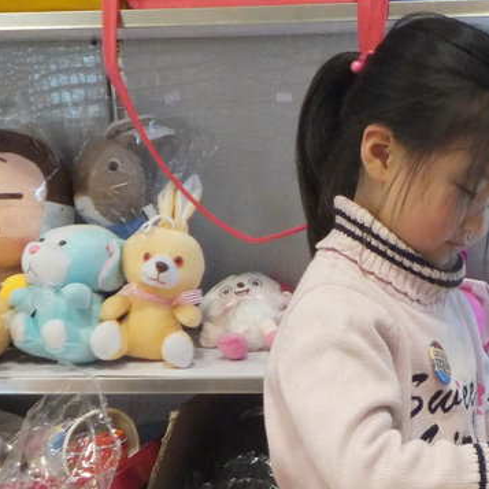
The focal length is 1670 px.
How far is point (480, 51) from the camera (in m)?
1.66
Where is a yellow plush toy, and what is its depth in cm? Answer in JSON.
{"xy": [156, 289], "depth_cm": 202.1}
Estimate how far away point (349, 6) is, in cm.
189.8
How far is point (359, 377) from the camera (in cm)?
158.4
